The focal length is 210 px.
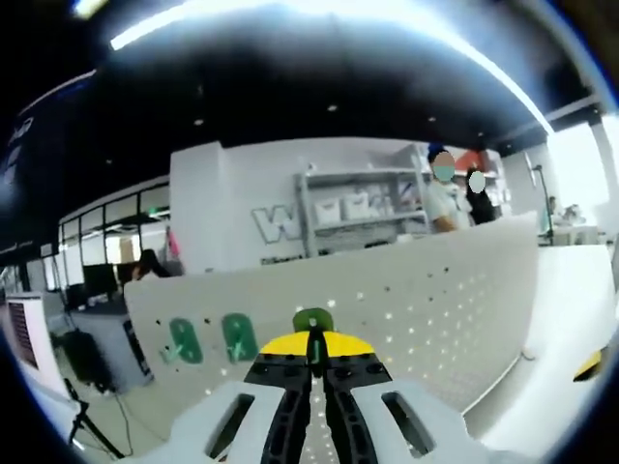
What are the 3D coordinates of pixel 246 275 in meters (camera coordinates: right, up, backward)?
(-0.050, -0.029, -0.146)

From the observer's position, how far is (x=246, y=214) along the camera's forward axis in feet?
8.184

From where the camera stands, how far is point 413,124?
8.245 feet

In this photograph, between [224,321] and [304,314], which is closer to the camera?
[304,314]

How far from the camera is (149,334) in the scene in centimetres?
12.6

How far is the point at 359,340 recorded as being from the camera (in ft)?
0.297

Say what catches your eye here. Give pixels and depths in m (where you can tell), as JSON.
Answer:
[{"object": "small green plastic hook", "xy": [312, 321], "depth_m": 0.118}, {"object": "white table", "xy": [572, 290]}, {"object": "tripod", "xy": [82, 413]}, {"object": "white perforated mounting board", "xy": [426, 309], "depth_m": 0.175}]

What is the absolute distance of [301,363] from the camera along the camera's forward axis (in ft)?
0.231

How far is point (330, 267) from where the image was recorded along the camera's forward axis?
0.158m

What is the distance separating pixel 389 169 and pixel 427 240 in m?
2.394

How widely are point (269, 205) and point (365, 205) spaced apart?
118.6 cm

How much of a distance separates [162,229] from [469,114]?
17.660 feet

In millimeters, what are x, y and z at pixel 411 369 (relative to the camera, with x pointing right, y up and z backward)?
(108, -147, -172)

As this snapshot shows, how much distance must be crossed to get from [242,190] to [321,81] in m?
1.644

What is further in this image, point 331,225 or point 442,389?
point 331,225

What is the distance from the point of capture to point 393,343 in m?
0.167

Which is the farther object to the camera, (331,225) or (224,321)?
(331,225)

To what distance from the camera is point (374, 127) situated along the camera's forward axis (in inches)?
101.14
